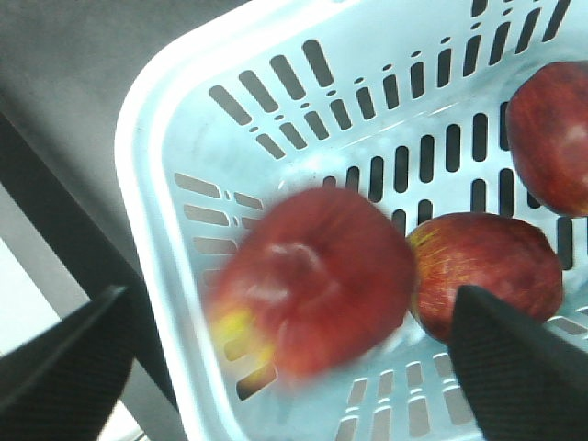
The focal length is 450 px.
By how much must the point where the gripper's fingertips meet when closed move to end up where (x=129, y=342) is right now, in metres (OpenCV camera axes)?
(-0.039, 0.002, -0.013)

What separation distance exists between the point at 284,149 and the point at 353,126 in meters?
0.049

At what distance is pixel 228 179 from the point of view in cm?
26.7

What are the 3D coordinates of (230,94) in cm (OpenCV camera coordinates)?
(-3.2, -5.4, 22.0)

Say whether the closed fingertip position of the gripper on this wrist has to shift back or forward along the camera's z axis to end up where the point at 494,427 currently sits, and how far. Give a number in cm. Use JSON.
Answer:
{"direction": "back", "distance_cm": 2.5}

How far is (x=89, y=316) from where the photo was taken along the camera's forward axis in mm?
98

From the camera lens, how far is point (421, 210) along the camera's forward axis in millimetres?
323

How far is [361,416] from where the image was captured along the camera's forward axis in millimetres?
223

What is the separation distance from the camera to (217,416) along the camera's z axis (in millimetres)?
179

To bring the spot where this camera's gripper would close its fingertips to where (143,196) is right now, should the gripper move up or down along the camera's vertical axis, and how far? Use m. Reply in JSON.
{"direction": "up", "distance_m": 0.034}

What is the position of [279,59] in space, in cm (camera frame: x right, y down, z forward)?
(-0.8, -6.9, 21.4)

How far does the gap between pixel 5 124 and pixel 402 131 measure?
1.086 ft

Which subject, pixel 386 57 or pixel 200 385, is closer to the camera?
pixel 200 385

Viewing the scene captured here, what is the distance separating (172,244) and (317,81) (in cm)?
11.2

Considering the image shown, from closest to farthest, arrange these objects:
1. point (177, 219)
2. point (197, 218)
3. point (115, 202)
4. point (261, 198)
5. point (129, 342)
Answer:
point (129, 342) < point (177, 219) < point (197, 218) < point (261, 198) < point (115, 202)

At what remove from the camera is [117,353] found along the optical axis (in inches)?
3.99

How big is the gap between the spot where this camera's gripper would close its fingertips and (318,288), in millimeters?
55

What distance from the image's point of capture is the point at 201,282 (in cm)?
19.7

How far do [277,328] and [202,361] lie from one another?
36mm

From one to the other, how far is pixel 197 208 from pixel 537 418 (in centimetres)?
17.1

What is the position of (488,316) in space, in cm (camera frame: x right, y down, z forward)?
(4.2, 2.4, 10.0)

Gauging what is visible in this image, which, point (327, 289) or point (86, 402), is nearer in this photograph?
point (86, 402)

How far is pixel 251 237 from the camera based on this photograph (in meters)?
0.187

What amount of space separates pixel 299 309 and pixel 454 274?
3.72 inches

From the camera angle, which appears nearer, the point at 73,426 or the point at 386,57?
the point at 73,426

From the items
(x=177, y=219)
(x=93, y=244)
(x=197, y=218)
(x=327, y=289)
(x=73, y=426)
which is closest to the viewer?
(x=73, y=426)

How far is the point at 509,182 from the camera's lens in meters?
0.312
